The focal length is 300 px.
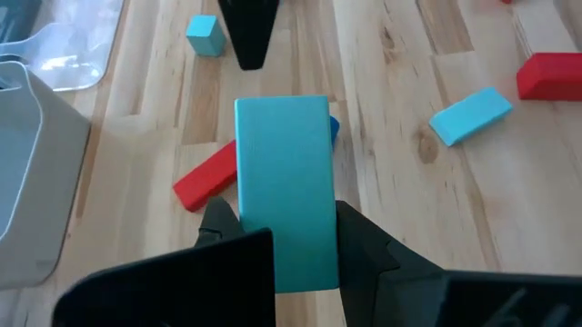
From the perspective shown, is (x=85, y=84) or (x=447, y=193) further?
(x=85, y=84)

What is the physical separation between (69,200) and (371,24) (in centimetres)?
35.8

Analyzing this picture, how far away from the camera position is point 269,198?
0.09 m

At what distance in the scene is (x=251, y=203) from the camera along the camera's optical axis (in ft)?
0.30

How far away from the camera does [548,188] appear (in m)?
0.23

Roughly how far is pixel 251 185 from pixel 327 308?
6.68 inches

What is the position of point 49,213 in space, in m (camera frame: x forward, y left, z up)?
(0.259, 0.217, -0.042)

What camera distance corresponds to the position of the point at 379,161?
261 millimetres

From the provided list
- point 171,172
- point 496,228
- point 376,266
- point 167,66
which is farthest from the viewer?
point 167,66

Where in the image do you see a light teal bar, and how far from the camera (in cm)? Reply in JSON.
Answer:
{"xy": [284, 190], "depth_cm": 9.4}

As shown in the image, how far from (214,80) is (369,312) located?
301 mm

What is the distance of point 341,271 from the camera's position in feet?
0.30

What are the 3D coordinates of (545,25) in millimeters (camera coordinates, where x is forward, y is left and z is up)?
(288, -249, 139)

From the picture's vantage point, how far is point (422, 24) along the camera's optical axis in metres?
0.31

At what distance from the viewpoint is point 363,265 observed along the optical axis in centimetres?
7.3

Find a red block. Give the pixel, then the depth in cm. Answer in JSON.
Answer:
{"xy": [208, 177], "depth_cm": 26.4}

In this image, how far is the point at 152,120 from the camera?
0.31m

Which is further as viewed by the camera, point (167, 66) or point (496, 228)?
point (167, 66)

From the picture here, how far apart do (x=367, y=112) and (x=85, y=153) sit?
0.29m

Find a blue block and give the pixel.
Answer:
[334, 130]
